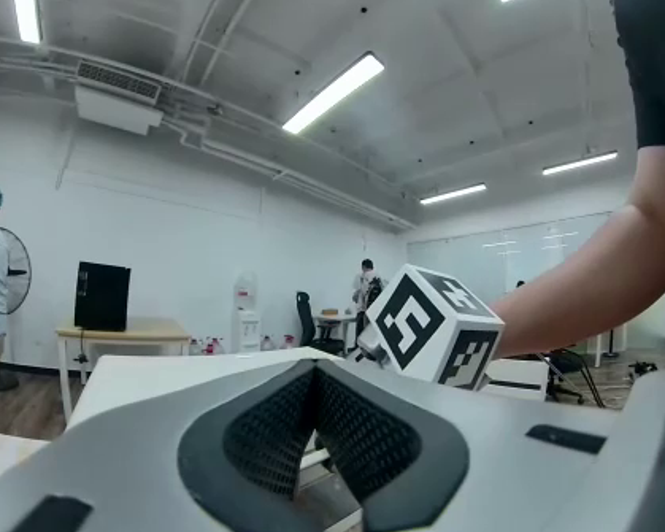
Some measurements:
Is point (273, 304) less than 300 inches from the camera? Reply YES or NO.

YES

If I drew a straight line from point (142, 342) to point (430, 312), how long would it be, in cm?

210.9

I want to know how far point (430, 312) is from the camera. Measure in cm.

15.5

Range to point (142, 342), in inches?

59.1

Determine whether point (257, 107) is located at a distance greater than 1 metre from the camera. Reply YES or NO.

YES

